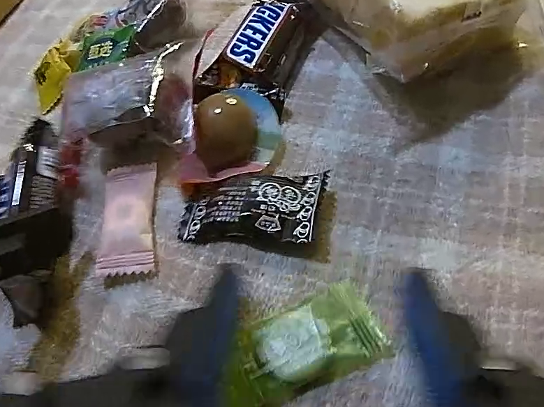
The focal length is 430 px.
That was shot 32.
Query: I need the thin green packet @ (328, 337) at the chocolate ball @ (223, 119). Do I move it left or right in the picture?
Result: left
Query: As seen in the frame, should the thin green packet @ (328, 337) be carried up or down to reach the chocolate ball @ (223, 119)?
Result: up
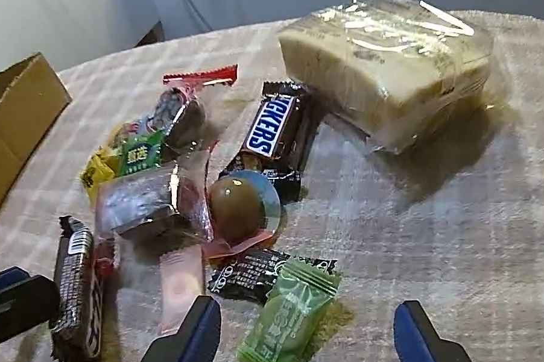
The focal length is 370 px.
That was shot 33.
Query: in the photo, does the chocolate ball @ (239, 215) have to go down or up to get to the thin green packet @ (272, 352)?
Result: down
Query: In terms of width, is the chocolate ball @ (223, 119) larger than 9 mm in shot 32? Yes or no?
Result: yes
